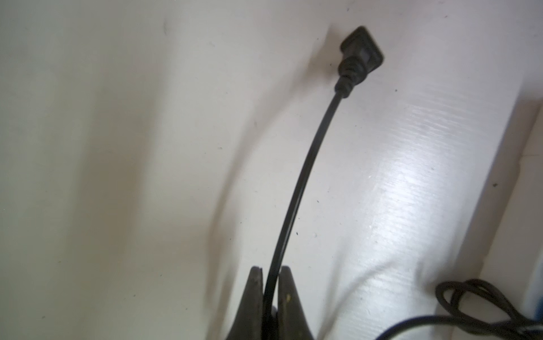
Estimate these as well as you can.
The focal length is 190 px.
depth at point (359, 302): 146 millimetres
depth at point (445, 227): 142 millimetres
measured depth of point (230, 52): 146 millimetres
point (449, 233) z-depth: 142 millimetres
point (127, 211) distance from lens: 153 millimetres
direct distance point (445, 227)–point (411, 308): 64 millimetres
